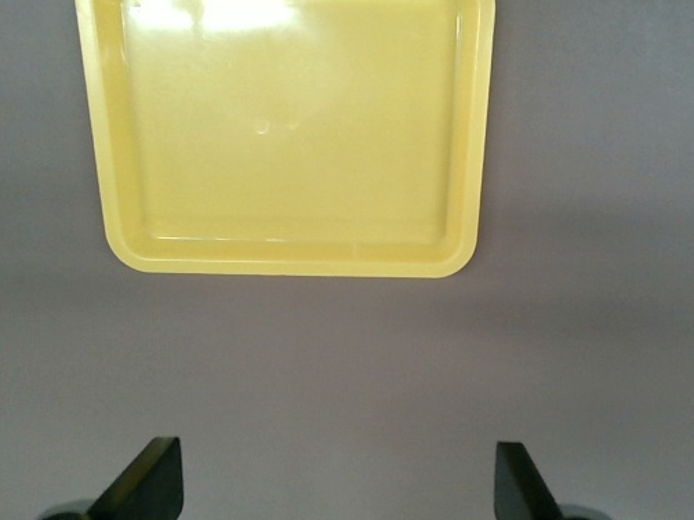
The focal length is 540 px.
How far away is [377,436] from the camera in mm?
573

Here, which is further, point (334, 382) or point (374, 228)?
point (334, 382)

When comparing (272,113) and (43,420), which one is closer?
(272,113)

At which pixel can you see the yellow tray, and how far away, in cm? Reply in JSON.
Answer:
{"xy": [293, 117], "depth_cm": 47.8}

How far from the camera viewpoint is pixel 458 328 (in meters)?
0.531

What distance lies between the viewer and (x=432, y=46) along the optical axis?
17.87 inches

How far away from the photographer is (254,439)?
1.903 ft

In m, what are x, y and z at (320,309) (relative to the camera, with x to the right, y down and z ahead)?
(-0.025, 0.049, 0.532)

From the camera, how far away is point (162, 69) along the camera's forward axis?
0.472 meters

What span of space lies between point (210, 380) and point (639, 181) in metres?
0.465

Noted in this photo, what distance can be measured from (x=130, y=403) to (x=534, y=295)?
0.432 m

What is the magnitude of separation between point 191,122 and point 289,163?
9.4 cm

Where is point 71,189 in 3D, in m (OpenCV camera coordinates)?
(-0.256, -0.065, 0.509)

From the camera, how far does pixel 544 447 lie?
56.7 cm

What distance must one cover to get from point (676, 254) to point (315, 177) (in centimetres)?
35.6

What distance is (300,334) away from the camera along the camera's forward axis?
541mm

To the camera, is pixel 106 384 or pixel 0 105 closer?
pixel 0 105

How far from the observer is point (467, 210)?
0.476 metres
